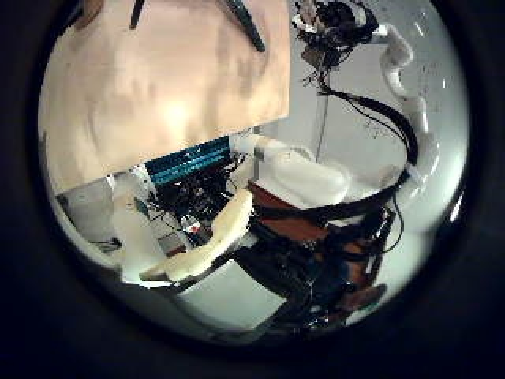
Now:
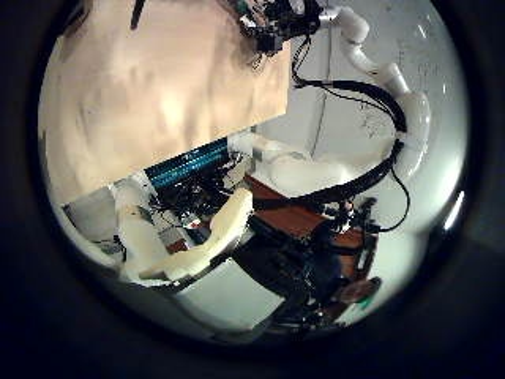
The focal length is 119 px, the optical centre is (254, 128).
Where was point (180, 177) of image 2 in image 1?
[181, 176]
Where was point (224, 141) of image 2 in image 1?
[226, 140]
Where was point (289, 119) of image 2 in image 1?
[292, 120]
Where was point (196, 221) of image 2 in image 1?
[196, 225]
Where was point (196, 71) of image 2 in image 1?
[199, 70]
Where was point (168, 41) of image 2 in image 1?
[172, 42]
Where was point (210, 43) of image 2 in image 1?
[212, 44]
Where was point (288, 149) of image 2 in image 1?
[290, 147]
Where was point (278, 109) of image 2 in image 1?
[281, 110]
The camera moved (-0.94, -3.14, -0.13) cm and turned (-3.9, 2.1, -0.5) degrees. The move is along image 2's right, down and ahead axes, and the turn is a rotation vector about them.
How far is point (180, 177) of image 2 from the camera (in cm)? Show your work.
Match in image 1: (181, 176)
Lens distortion: too large to triangulate
Estimated depth ≈ 37.0 cm
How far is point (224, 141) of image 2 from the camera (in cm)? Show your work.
Match in image 1: (226, 140)
Lens distortion: small
With the camera's turn undone = (226, 140) rotated by (3.9, -2.1, 0.5) degrees = (221, 132)
Disparity in y = 132 - 141 = -9 px, too small to triangulate
Estimated depth ≈ 49.3 cm
